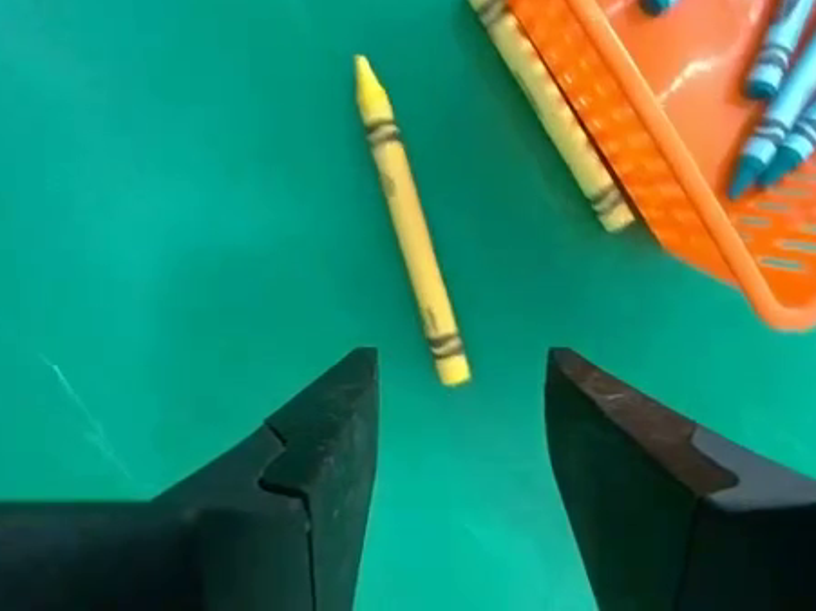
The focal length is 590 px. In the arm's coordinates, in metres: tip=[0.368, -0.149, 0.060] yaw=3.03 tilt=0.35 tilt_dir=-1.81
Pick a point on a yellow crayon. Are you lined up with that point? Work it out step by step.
Yellow crayon: pixel (447, 349)
Spot straight below the gripper: (446, 347)
Error right in the image: about 0.001 m
Error up in the image: about -0.001 m
Image right, in the arm's axes = (cos(yaw), sin(yaw)) = (cos(3.03), sin(3.03)) = (-0.994, 0.111)
Image up, in the arm's axes = (-sin(yaw), cos(yaw)) = (-0.111, -0.994)
Move = error right * image right + error up * image up = 0.001 * (-0.994, 0.111) + (-0.001) * (-0.111, -0.994) = (-0.001, 0.001) m
New position = tip + move = (0.368, -0.149) + (-0.001, 0.001) = (0.367, -0.148) m
Distance to move = sqrt((-0.001)^2 + 0.001^2) = 0.001 m
Lined up (within 0.02 m)? 0.001 < 0.02, so yes
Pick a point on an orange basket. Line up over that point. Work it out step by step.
Orange basket: pixel (813, 237)
Spot straight below the gripper: (446, 347)
Error right in the image: about 0.084 m
Error up in the image: about 0.029 m
Image right, in the arm's axes = (cos(yaw), sin(yaw)) = (cos(3.03), sin(3.03)) = (-0.994, 0.111)
Image up, in the arm's axes = (-sin(yaw), cos(yaw)) = (-0.111, -0.994)
Move = error right * image right + error up * image up = 0.084 * (-0.994, 0.111) + 0.029 * (-0.111, -0.994) = (-0.087, -0.020) m
New position = tip + move = (0.368, -0.149) + (-0.087, -0.020) = (0.281, -0.169) m
Distance to move = sqrt((-0.087)^2 + (-0.020)^2) = 0.089 m
Already lined up (within 0.02 m)? 0.089 >= 0.02, so no
